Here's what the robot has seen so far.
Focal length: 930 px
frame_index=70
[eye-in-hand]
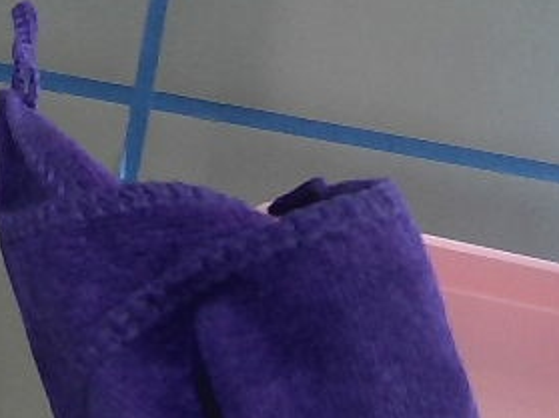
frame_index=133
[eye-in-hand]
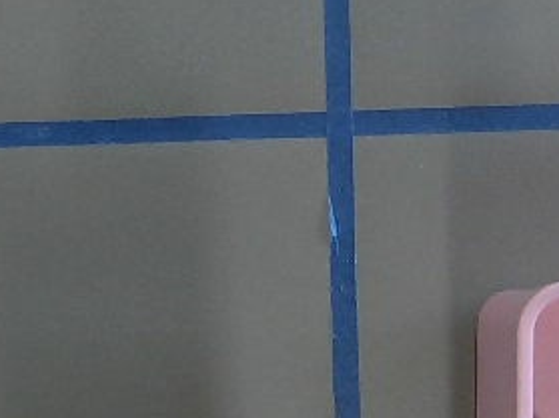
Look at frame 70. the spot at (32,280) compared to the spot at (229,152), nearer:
The spot at (32,280).
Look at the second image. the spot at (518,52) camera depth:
0.366 meters.
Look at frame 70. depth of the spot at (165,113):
0.481 meters.
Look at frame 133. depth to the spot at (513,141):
0.366 meters.
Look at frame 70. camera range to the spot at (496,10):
0.535 meters.
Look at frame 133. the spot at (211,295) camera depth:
0.366 meters.
